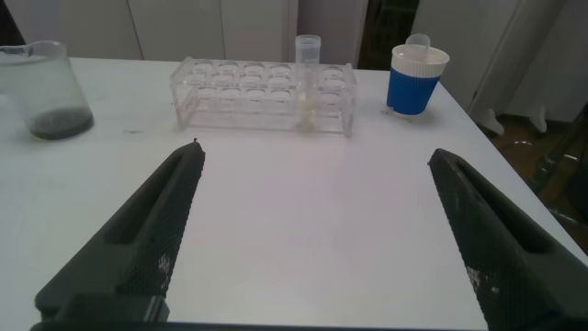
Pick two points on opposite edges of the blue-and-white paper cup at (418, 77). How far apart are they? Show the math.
True span ≈ 6.9 cm
Endpoints: (391, 64), (435, 86)
Span in pixels = √((435 - 391)² + (86 - 64)²) = 49 px
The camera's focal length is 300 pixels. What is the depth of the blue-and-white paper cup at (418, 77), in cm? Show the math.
Distance = focal length × true span / span in pixels = 300 × 6.9 / 49 = 42.2 cm
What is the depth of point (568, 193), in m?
1.360
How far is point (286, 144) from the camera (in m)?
0.396
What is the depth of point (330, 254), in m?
0.271
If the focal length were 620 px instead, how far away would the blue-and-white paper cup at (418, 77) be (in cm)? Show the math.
Distance = focal length × true span / span in pixels = 620 × 6.9 / 49 = 87.3 cm
